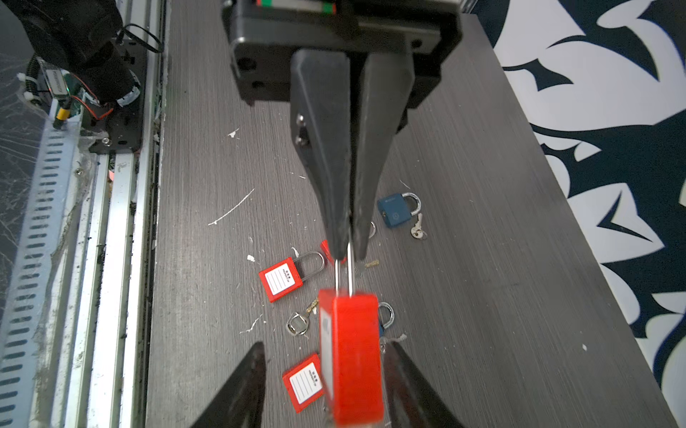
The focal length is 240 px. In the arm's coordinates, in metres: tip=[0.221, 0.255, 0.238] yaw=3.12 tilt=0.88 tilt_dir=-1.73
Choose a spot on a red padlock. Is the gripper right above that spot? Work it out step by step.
Red padlock: pixel (353, 352)
Spot straight below the gripper: (323, 351)
Gap right in the picture ≈ 0.012 m
Gap up in the picture ≈ 0.000 m
Picture right, in the arm's axes = (cos(yaw), sin(yaw)) = (cos(3.12), sin(3.12)) = (-1.000, 0.022)
Picture up, in the arm's axes = (-sin(yaw), cos(yaw)) = (-0.022, -1.000)
Move = gap right × picture right + gap up × picture up = 0.012 × (-1.000, 0.022) + 0.000 × (-0.022, -1.000) = (-0.012, 0.000) m
Target = tip + move = (0.221, 0.255) + (-0.012, 0.000) = (0.209, 0.255) m
Length of the move = √((-0.012)² + 0.000²) = 0.012 m
Lined up (within 0.02 m)? 0.012 < 0.02, so yes
